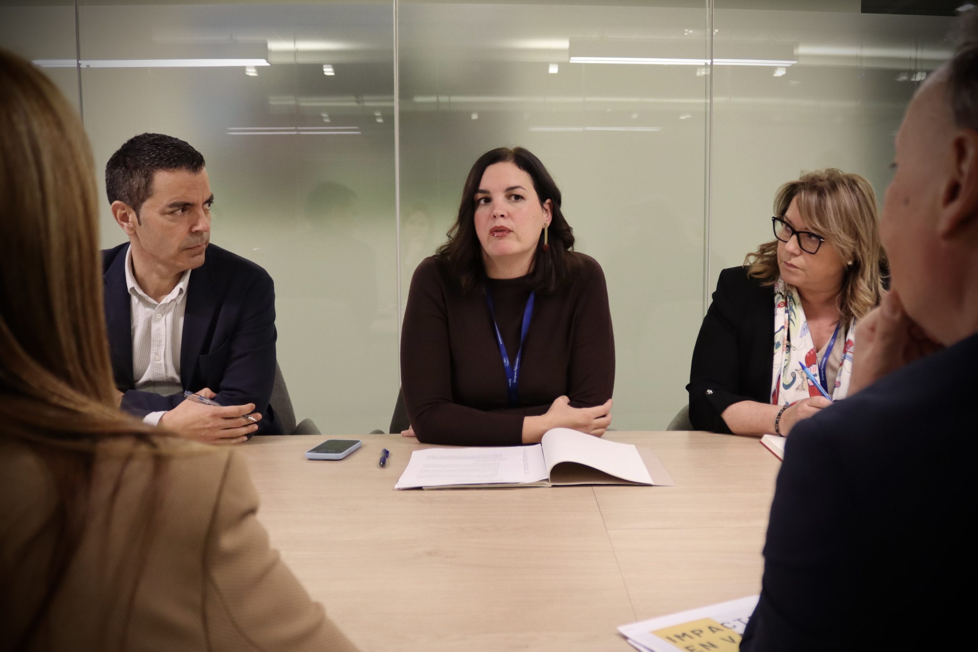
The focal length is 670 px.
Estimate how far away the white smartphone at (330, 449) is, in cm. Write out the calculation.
Edge pixels: (305, 457), (361, 442)
Real size parallel to the image plane ≈ 16.9 cm
Size in the image = √((361 − 305)² + (457 − 442)²) = 58 px
Depth = focal length × real size ÷ size in the image = 670 × 16.9 ÷ 58 = 195.2 cm
